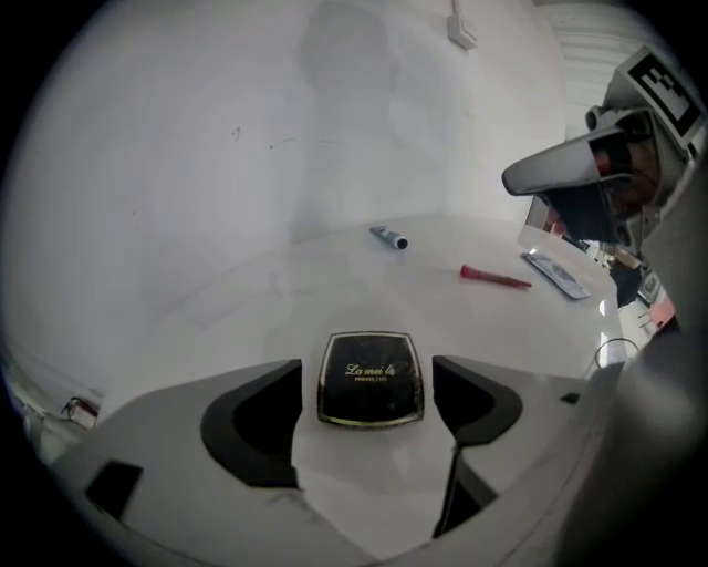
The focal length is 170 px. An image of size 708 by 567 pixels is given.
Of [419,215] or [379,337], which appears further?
[419,215]

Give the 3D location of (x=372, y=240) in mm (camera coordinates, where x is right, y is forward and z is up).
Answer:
(24, 289, 71)

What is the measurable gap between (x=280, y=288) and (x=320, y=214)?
0.606ft

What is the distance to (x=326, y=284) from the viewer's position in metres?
0.196

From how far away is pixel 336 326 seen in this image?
0.483 feet

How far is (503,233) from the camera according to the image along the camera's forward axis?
0.369 metres

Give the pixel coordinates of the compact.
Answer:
[372,381]

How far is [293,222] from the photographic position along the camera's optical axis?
29.3 cm

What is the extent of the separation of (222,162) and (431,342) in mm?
376

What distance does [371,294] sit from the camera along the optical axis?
18.2 centimetres

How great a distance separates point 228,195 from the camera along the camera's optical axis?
218 mm

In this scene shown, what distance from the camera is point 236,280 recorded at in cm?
20.6

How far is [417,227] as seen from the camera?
1.132ft

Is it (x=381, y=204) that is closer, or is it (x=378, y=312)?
(x=378, y=312)

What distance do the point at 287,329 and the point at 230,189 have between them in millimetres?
256

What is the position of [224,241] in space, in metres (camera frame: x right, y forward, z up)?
(-0.243, 0.248, 0.071)

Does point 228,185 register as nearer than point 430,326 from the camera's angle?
No

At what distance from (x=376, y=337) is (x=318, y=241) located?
225 mm
